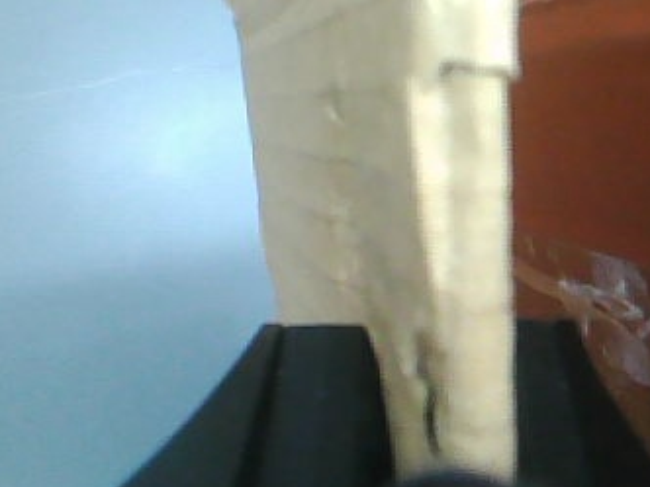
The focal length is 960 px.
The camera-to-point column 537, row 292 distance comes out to 25.9 centimeters.
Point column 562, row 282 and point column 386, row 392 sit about 14.7 centimeters from each other.
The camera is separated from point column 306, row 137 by 14.6 centimeters.
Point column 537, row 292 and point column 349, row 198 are 15.1 centimeters apart.
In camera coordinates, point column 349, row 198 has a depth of 11.9 centimeters.
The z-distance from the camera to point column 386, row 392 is 9.9 centimeters.
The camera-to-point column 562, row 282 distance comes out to 23.6 centimeters.
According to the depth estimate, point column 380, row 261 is 10.6 centimeters from the camera.
